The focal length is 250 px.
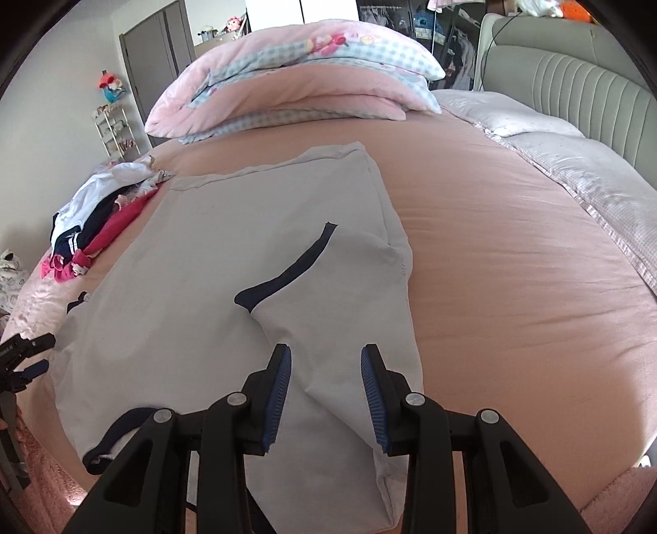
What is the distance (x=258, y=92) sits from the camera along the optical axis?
0.513 m

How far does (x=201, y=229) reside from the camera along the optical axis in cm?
27.7

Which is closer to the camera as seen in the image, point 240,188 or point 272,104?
point 240,188

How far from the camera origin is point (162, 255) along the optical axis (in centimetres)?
25.2

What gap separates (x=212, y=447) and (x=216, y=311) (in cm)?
13.7

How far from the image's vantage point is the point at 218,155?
1.758ft

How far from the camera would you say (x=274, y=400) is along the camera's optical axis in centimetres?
8.0

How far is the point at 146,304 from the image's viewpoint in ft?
0.642

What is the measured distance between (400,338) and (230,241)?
191 mm

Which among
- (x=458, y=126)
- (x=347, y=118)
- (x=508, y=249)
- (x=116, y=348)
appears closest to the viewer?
(x=116, y=348)

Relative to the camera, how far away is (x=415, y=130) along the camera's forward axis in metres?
0.471

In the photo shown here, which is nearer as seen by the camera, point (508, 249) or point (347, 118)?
point (508, 249)

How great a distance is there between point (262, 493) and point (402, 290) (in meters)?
0.150

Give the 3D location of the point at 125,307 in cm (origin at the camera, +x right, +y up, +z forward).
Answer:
(-20.7, -2.2, 19.6)

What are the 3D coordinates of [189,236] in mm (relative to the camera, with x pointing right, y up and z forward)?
(-169, 60, 271)

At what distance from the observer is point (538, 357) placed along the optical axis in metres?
0.125

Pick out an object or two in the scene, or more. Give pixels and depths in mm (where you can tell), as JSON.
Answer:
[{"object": "folded pink quilt", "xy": [296, 90], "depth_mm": 505}, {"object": "grey padded headboard", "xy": [575, 94]}]

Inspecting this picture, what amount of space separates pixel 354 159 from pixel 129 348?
0.366 meters
